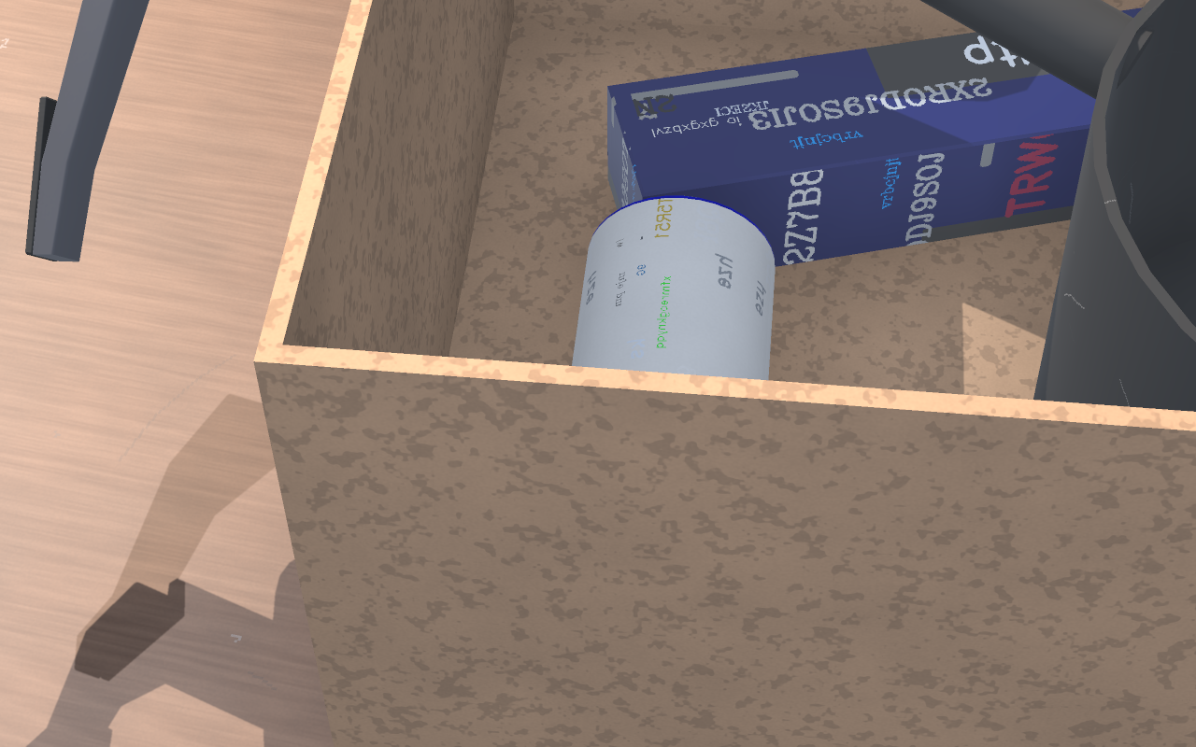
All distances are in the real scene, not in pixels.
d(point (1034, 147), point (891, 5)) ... 9.7 cm
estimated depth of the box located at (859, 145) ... 59.1 cm
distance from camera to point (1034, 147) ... 59.7 cm
